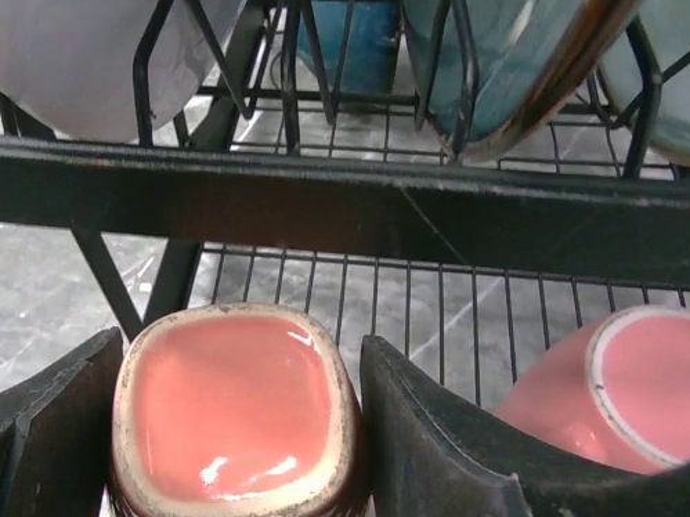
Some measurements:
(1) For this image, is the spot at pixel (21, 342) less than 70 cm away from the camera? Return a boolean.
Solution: true
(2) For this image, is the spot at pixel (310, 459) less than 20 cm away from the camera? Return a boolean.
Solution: true
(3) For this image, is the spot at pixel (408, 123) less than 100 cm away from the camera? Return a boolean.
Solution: true
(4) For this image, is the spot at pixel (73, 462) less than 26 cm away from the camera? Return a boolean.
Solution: true
